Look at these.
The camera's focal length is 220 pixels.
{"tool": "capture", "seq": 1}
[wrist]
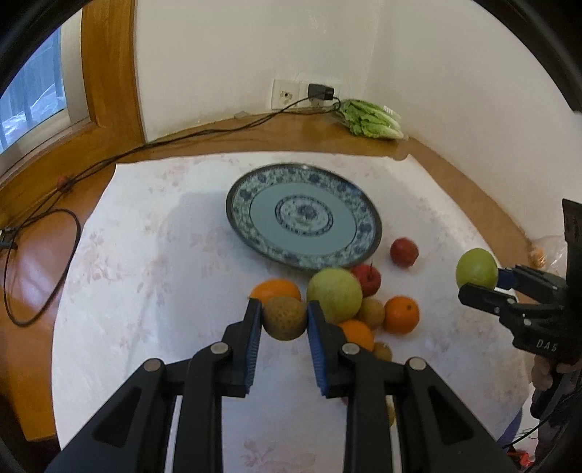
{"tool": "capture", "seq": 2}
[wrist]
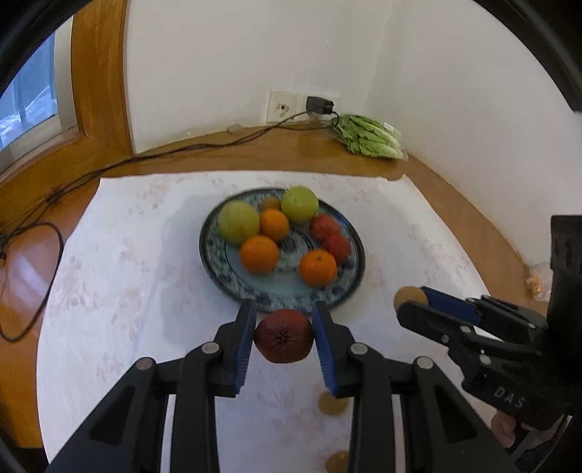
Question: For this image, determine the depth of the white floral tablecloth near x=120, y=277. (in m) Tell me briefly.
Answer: About 0.182 meters.

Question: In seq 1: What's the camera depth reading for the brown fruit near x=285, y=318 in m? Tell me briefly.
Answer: About 0.108 meters from the camera.

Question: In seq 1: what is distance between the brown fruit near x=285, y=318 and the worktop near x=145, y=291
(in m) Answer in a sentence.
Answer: I'd say 0.137 meters.

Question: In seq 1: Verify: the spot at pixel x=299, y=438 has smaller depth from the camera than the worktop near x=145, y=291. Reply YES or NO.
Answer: YES

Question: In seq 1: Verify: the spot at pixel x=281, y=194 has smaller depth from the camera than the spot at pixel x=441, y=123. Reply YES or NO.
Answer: YES

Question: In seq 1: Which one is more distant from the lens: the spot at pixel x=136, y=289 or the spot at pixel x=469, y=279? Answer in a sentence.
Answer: It's the spot at pixel x=136, y=289.

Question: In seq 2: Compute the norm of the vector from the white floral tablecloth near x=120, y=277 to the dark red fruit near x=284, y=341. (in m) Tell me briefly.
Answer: 0.184 meters or so.

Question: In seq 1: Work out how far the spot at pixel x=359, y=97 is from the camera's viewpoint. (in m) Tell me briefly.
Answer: Roughly 0.652 meters from the viewpoint.

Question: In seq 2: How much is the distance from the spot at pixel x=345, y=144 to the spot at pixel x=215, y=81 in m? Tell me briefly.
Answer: Just about 0.331 meters.

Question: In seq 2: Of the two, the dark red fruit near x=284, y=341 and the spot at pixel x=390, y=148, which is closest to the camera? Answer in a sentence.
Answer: The dark red fruit near x=284, y=341 is closer to the camera.

